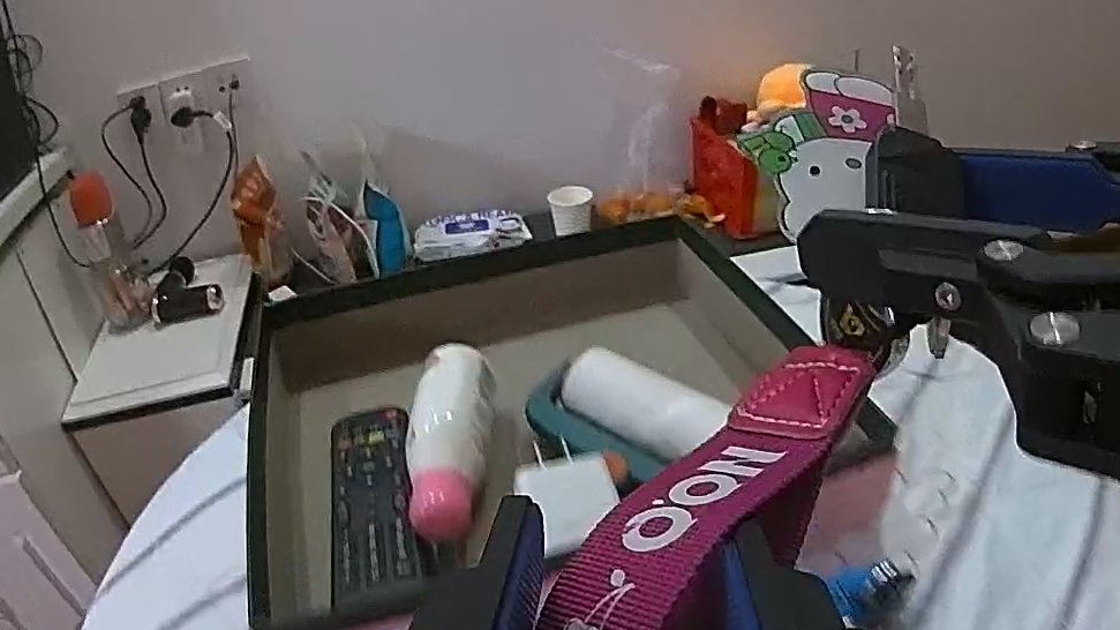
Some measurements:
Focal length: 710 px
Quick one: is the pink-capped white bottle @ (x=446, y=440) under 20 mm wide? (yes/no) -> no
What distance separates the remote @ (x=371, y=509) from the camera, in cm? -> 31.5 cm
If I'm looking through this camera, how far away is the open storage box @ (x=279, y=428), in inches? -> 13.9 in
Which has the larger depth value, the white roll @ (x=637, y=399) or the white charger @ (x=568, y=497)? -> the white roll
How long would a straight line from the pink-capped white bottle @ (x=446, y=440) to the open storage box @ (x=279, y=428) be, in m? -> 0.111 m
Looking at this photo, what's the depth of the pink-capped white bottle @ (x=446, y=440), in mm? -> 317 mm
